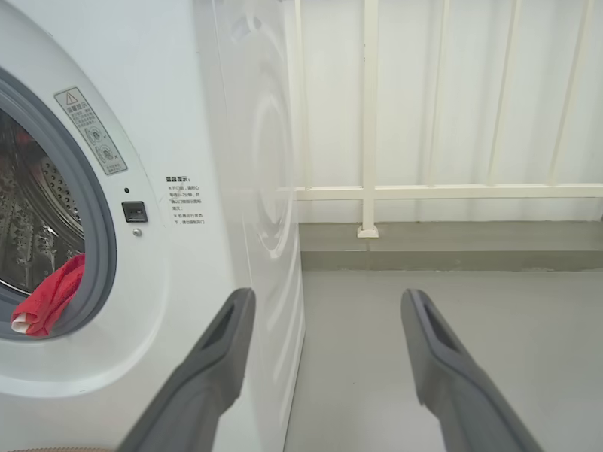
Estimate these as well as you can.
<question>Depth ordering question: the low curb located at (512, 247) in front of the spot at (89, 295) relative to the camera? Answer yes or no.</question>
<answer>No.</answer>
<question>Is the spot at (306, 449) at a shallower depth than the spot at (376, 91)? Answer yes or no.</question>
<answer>Yes.</answer>
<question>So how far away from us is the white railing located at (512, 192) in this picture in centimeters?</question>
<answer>122.8</answer>
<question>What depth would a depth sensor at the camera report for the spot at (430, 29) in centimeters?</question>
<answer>119.1</answer>
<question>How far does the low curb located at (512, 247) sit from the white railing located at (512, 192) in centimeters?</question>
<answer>19.1</answer>
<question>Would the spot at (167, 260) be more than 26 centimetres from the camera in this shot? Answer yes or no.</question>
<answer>Yes.</answer>
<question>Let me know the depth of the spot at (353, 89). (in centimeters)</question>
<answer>127.3</answer>
